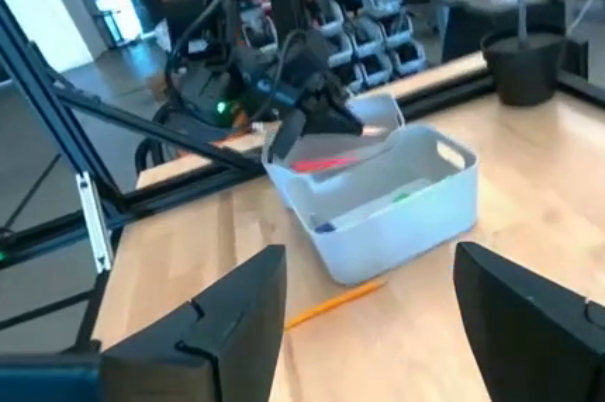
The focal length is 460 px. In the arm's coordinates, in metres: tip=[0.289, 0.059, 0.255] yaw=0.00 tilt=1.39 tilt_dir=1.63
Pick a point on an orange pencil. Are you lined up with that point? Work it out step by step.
Orange pencil: at (374, 284)
Spot straight below the gripper: below the image
Offset right in the image ≈ -0.037 m
Offset up in the image ≈ 0.264 m
Image right, in the arm's axes = (cos(yaw), sin(yaw)) = (cos(0.00), sin(0.00)) = (1.000, 0.000)
Image up, in the arm's axes = (-sin(yaw), cos(yaw)) = (0.000, 1.000)
Move = offset right · image right + offset up · image up = -0.037 · (1.000, 0.000) + 0.264 · (0.000, 1.000) = (-0.037, 0.264) m
Target = tip + move = (0.289, 0.059) + (-0.037, 0.264) = (0.252, 0.323) m
Distance to move = √((-0.037)² + 0.264²) = 0.267 m
Lined up (within 0.02 m)? 0.267 ≥ 0.02, so no
